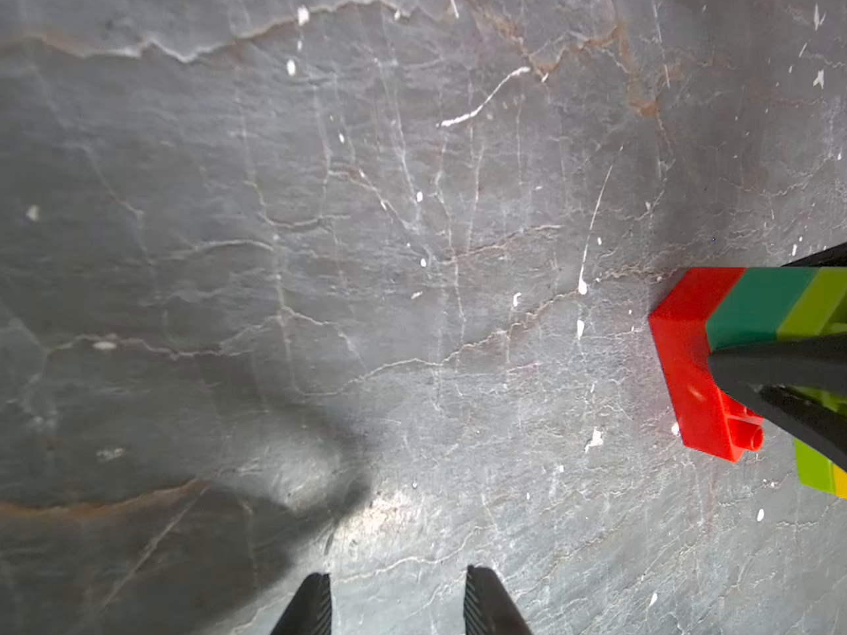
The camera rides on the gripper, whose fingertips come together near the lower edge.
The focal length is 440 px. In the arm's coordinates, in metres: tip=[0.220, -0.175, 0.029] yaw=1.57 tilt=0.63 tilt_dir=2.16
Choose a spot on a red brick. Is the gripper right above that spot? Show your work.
Red brick: at (687, 356)
Where the gripper would land: (357, 556)
Offset right in the picture ≈ 0.125 m
Offset up in the picture ≈ 0.040 m
Picture right, in the arm's axes = (cos(yaw), sin(yaw)) = (cos(1.57), sin(1.57)) = (0.001, 1.000)
Picture up, in the arm's axes = (-sin(yaw), cos(yaw)) = (-1.000, 0.001)
Move = offset right * picture right + offset up * picture up = 0.125 * (0.001, 1.000) + 0.040 * (-1.000, 0.001) = (-0.040, 0.125) m
Goal = tip + move = (0.220, -0.175) + (-0.040, 0.125) = (0.180, -0.050) m
Distance to move = sqrt((-0.040)^2 + 0.125^2) = 0.131 m
Lined up (within 0.02 m)? 0.131 >= 0.02, so no
